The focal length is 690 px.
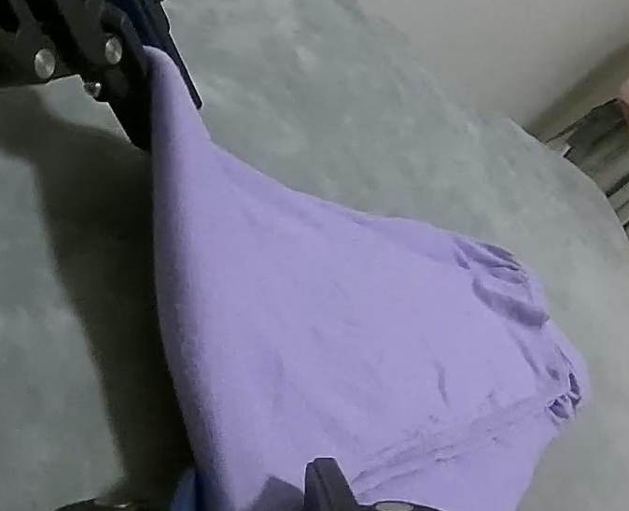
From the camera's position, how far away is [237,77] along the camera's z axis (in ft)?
1.133

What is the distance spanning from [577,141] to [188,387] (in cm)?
259.6

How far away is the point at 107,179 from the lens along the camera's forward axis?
21.5 cm

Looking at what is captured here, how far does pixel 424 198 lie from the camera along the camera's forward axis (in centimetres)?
46.4

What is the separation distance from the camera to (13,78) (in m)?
0.136

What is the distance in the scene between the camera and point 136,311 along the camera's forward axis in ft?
0.613

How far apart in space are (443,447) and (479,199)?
38.0 cm

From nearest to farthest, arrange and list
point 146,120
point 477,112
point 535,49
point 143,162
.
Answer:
point 146,120
point 143,162
point 477,112
point 535,49

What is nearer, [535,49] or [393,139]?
[393,139]

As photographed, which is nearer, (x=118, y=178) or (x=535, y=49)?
(x=118, y=178)

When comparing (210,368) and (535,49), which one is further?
(535,49)

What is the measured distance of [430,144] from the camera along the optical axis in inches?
22.35

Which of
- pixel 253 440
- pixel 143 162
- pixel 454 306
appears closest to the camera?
pixel 253 440

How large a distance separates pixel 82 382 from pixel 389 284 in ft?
0.592

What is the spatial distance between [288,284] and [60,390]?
0.094 m

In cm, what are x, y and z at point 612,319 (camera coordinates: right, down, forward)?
(36.7, 7.3, 79.6)

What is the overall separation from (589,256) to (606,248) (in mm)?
250

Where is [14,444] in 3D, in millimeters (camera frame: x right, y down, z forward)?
(-62, 39, 130)

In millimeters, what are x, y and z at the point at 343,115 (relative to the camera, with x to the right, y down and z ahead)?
(19, -89, 438)

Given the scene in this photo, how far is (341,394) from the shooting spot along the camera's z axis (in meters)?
0.208

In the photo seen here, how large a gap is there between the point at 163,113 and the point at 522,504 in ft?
0.775

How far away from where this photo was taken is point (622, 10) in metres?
2.275

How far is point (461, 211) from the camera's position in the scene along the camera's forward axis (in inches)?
20.33
